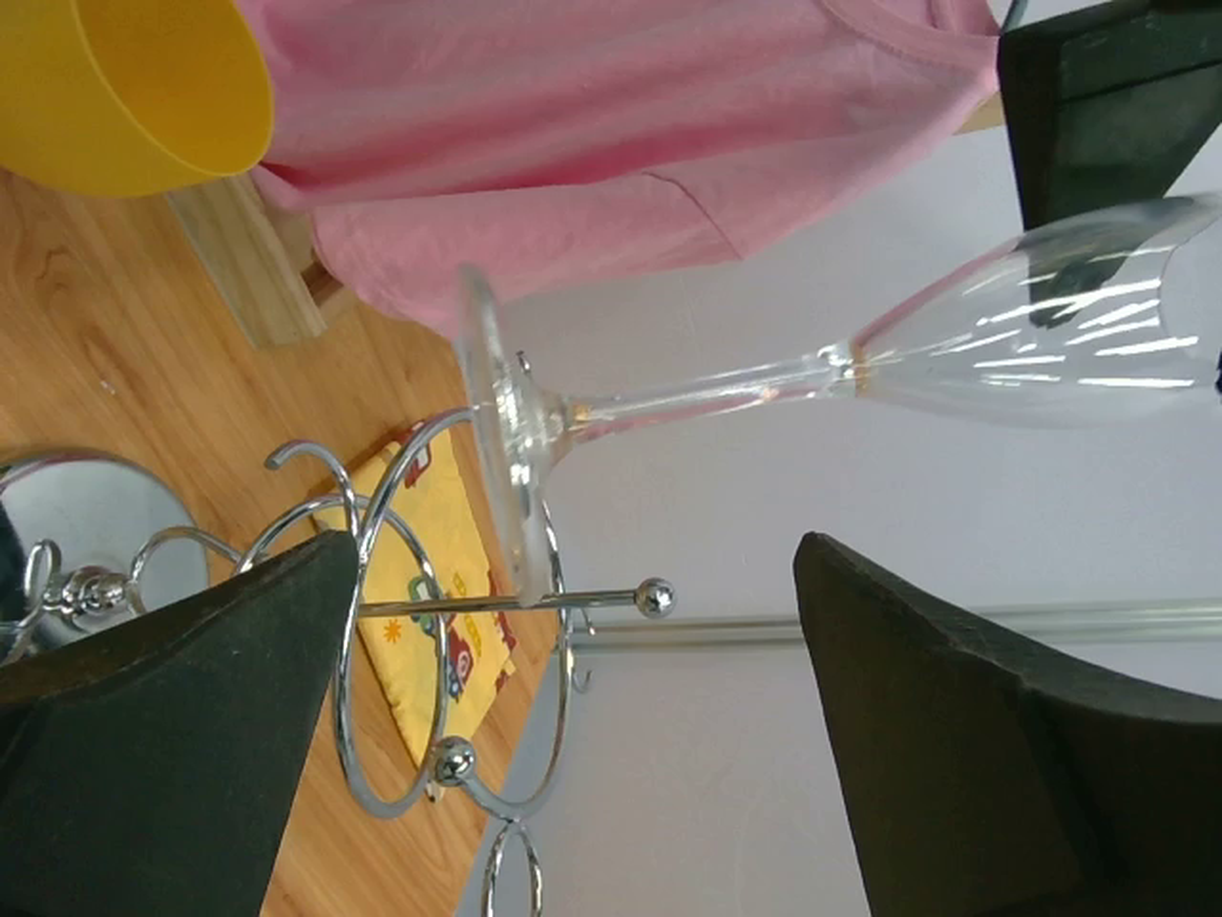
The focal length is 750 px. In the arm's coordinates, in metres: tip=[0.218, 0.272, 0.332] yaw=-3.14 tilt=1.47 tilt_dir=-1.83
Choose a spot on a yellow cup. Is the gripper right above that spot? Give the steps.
Yellow cup: at (96, 85)
Spot straight below the gripper: left of the image
Offset right in the image ≈ -0.037 m, after correcting for the viewing angle (in raw pixels, the point is right of the landing spot)
Offset up in the image ≈ 0.157 m
Image right, in the arm's axes = (cos(yaw), sin(yaw)) = (cos(-3.14), sin(-3.14)) = (-1.000, -0.002)
Image up, in the arm's axes = (-sin(yaw), cos(yaw)) = (0.002, -1.000)
Move = offset right · image right + offset up · image up = -0.037 · (-1.000, -0.002) + 0.157 · (0.002, -1.000) = (0.037, -0.157) m
New position = tip + move = (0.218, 0.272) + (0.037, -0.157) = (0.255, 0.115) m
Length of the move = √(0.037² + (-0.157)²) = 0.161 m
Lined up (within 0.02 m)? 0.161 ≥ 0.02, so no
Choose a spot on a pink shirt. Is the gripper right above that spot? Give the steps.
Pink shirt: at (554, 144)
Spot straight below the gripper: left of the image
Offset right in the image ≈ 0.129 m
Offset up in the image ≈ 0.270 m
Image right, in the arm's axes = (cos(yaw), sin(yaw)) = (cos(-3.14), sin(-3.14)) = (-1.000, -0.002)
Image up, in the arm's axes = (-sin(yaw), cos(yaw)) = (0.002, -1.000)
Move = offset right · image right + offset up · image up = 0.129 · (-1.000, -0.002) + 0.270 · (0.002, -1.000) = (-0.128, -0.270) m
New position = tip + move = (0.218, 0.272) + (-0.128, -0.270) = (0.090, 0.002) m
Length of the move = √((-0.128)² + (-0.270)²) = 0.299 m
Lined up (within 0.02 m)? 0.299 ≥ 0.02, so no
